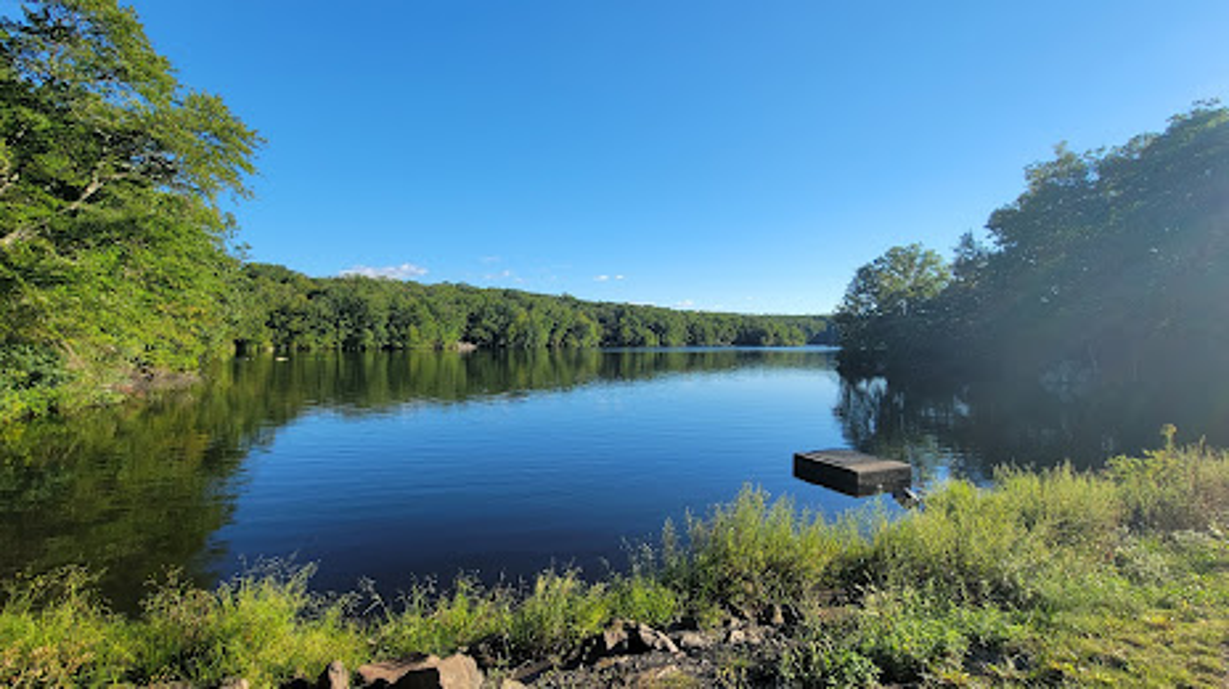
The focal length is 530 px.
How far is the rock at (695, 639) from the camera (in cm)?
541.8
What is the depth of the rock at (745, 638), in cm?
548.0
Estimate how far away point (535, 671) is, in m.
4.951
